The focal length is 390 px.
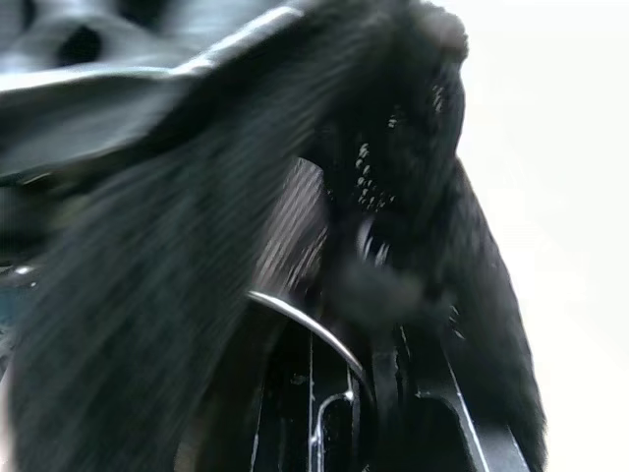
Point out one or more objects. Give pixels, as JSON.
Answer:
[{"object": "pouch", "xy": [196, 246]}]

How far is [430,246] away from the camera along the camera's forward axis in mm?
71

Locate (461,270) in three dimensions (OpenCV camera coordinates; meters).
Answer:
(0.027, 0.006, 0.068)

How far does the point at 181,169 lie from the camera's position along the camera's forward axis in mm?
55

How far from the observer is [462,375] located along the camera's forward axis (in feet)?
0.200

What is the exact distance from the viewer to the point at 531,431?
6.5 centimetres

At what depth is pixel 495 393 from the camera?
0.062 metres

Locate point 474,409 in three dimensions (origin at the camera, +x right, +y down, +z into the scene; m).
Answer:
(0.025, 0.026, 0.058)

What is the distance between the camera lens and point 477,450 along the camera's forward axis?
0.054 metres

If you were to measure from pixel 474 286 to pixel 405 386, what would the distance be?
22 millimetres

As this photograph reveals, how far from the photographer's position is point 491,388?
62 mm

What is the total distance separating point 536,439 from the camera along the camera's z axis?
65mm
